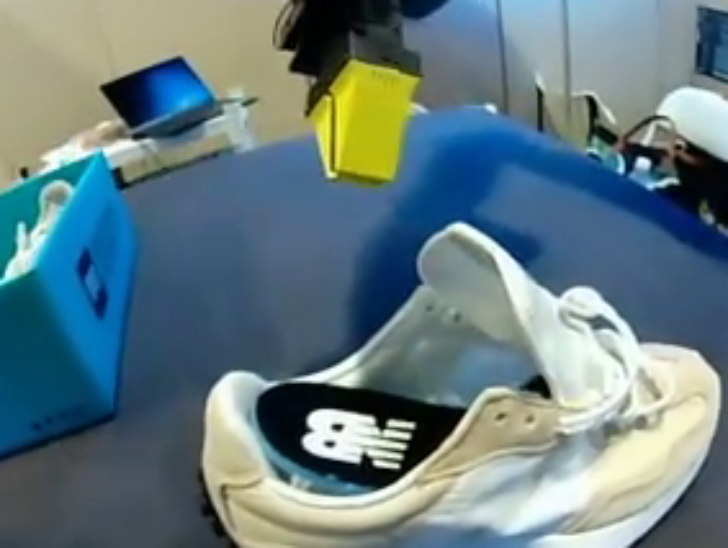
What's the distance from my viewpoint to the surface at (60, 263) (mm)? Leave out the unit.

369

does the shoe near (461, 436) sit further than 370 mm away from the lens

no

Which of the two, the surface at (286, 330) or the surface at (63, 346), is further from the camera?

surface at (286, 330)

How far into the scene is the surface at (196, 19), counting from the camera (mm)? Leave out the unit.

2072

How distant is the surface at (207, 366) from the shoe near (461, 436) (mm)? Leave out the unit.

287

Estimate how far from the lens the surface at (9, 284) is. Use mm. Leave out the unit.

311

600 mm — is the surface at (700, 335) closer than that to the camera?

yes

